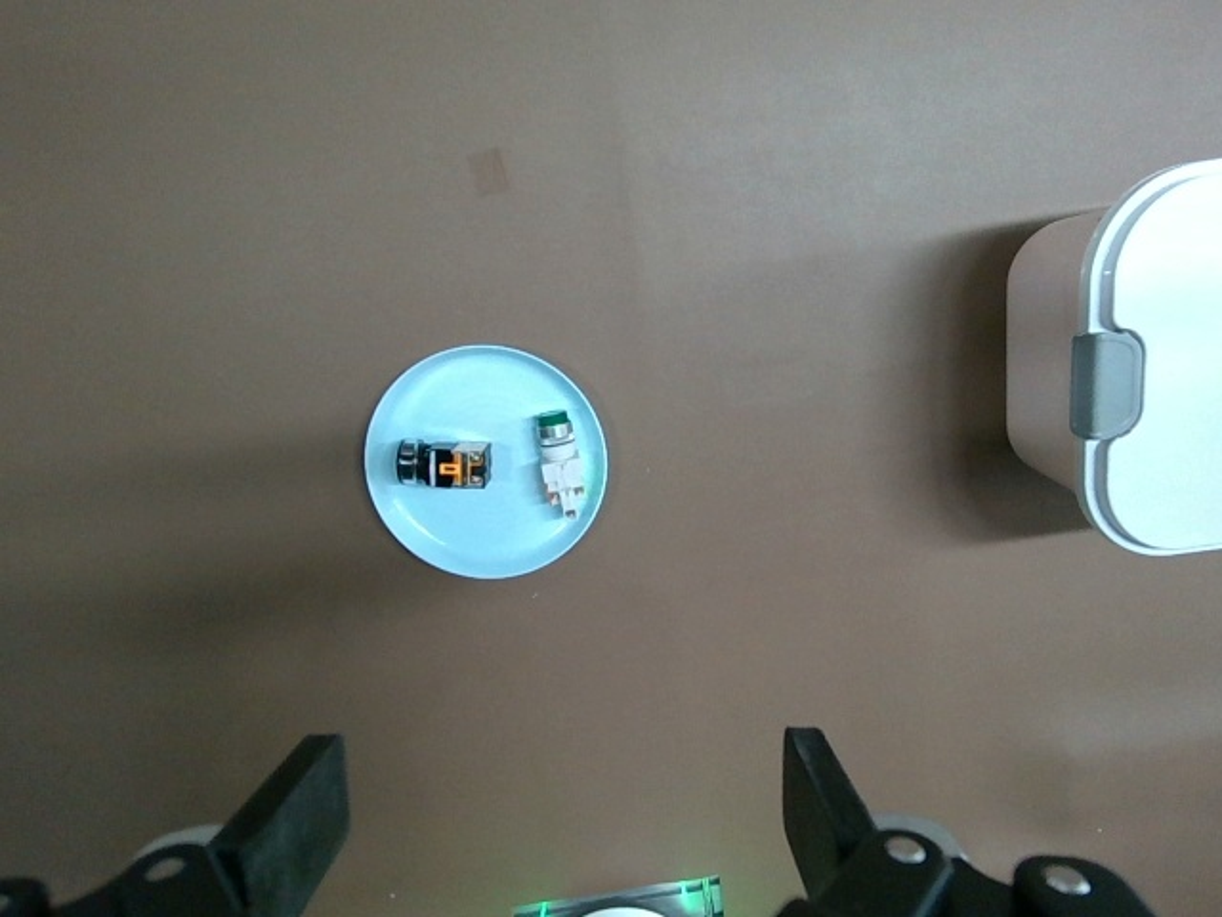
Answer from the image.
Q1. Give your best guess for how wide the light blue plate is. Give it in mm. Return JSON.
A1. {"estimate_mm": 185}

